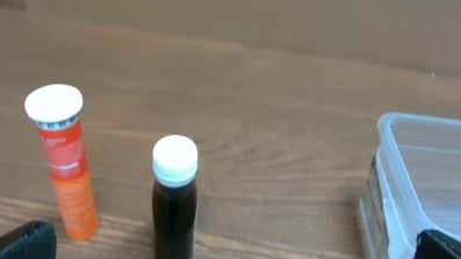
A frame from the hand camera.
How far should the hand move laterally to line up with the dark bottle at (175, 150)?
1.5 in to the left
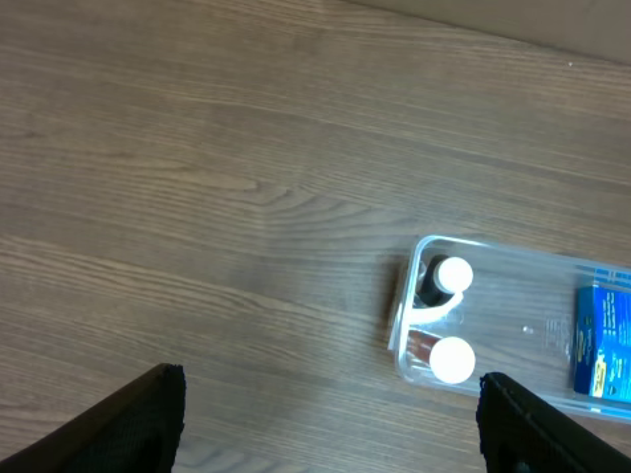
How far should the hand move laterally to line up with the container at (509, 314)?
7.8 in to the right
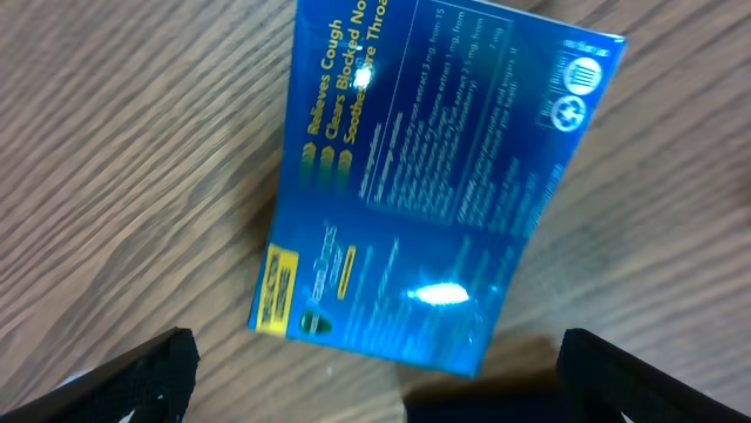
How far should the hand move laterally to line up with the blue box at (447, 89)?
0.7 in to the right
